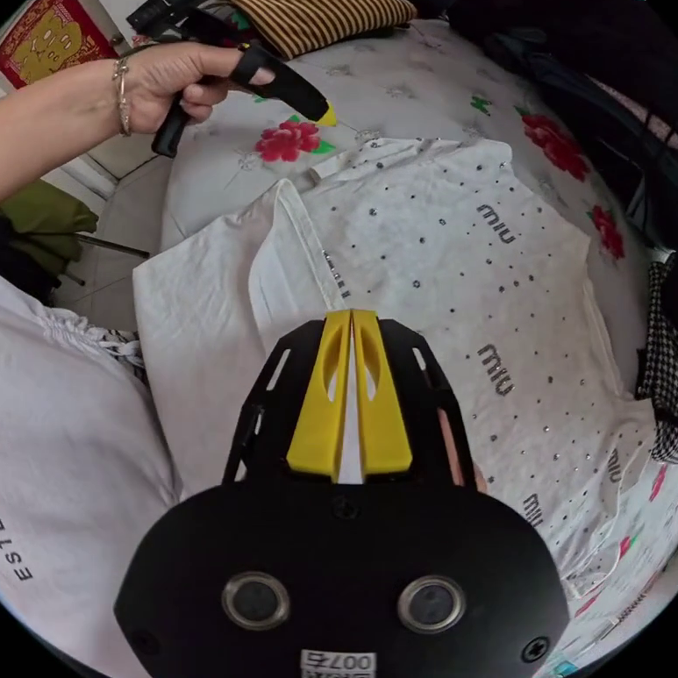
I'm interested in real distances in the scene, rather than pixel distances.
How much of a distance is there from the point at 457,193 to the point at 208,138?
10.97 inches

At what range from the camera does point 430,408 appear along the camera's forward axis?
0.239ft

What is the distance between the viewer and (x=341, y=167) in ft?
0.614

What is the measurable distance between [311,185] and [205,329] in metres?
0.150

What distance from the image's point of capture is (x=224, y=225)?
180mm

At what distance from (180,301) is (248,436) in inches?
6.20

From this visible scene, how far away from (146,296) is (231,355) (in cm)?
9.4

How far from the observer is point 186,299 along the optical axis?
17.5cm

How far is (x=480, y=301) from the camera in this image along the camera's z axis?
0.539 feet

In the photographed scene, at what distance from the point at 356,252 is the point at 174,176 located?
22.7 cm

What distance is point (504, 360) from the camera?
15.9cm

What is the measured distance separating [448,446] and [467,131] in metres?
0.302

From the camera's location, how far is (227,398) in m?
0.170

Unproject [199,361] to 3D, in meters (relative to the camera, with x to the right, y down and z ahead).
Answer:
(-0.107, 0.019, 0.172)

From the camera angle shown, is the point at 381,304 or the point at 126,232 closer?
the point at 381,304

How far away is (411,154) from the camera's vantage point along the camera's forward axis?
7.30 inches

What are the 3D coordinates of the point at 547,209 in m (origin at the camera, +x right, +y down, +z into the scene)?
(0.206, -0.122, 0.167)

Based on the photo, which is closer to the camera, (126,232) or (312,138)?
(312,138)

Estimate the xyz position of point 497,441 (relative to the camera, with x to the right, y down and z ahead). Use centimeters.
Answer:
(11.8, 7.8, 15.4)

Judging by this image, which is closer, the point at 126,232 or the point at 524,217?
the point at 524,217

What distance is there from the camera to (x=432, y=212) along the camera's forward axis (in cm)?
17.4
